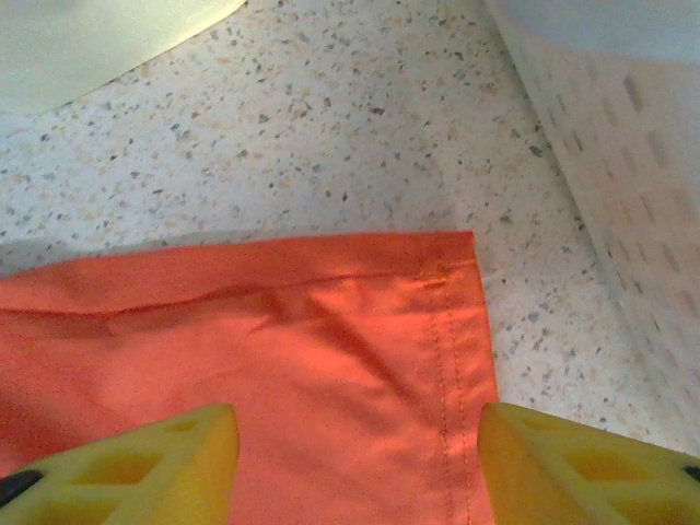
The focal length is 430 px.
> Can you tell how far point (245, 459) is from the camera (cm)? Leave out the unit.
14.9
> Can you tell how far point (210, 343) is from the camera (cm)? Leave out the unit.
15.0
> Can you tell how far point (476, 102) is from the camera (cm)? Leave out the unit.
15.0
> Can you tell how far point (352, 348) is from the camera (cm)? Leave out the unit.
14.7
